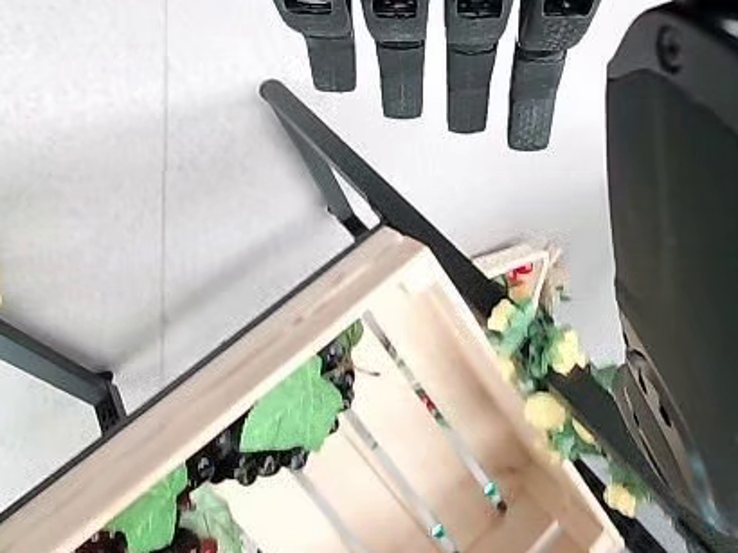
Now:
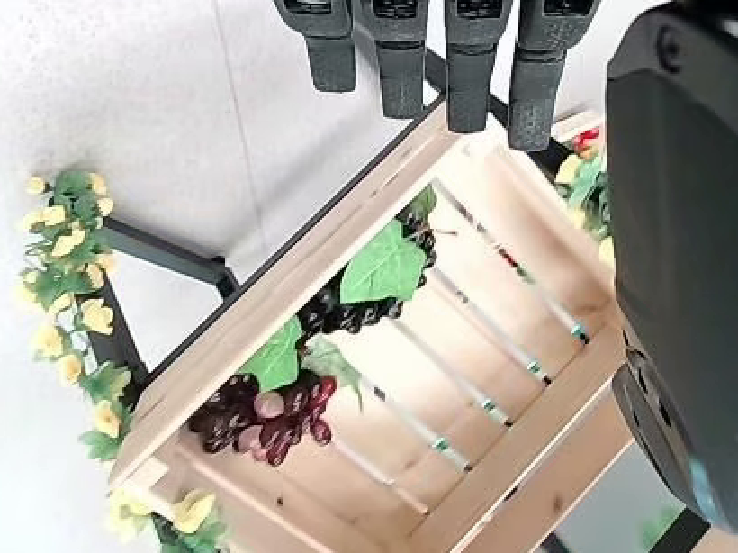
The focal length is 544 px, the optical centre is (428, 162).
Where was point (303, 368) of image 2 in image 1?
[181, 527]
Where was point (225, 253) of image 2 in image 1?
[115, 368]
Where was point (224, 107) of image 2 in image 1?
[152, 206]
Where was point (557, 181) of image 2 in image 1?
[488, 327]
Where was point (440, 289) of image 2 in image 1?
[352, 436]
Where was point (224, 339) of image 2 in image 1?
[96, 481]
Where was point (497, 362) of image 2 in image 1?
[403, 531]
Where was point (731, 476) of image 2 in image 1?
on the gripper
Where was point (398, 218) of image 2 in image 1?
[319, 354]
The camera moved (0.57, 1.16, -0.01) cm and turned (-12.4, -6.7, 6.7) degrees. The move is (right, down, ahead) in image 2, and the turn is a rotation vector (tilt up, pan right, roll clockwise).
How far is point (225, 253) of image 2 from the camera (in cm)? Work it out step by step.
In image 1: (115, 368)
Lens distortion: small
With the camera's turn undone = (115, 368) rotated by (12.4, 6.7, -6.7) degrees = (226, 262)
Disparity in y = 262 - 253 = 9 px, too small to triangulate
Estimated depth: about 89.4 cm
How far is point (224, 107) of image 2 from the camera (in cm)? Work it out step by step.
In image 1: (152, 206)
Lens distortion: small
With the camera's turn undone = (152, 206) rotated by (12.4, 6.7, -6.7) degrees = (228, 116)
Disparity in y = 116 - 107 = 9 px, too small to triangulate
Estimated depth: about 75.0 cm
